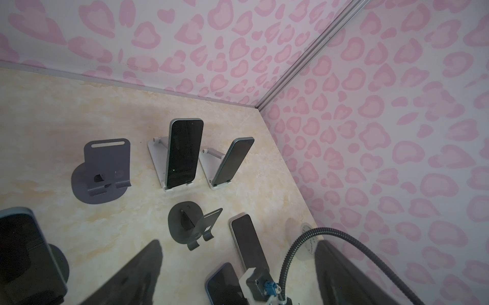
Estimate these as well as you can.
I want to know the distance between the gripper fingertips and the stand at <100, 181>. In cm, please.
Answer: 28.5 cm
Determine, in the wrist camera frame, whether the TCP must shift up or down to point straight at the blue-edged phone at <223, 288>.
Answer: Down
Am I to the right of the blue-edged phone at <223, 288>, meaning I should slide left? Answer yes or no.
Answer: Yes
Would moving the gripper 23 cm in its pointing direction leave it still before the blue-edged phone at <223, 288>? Answer yes or no.
Answer: No
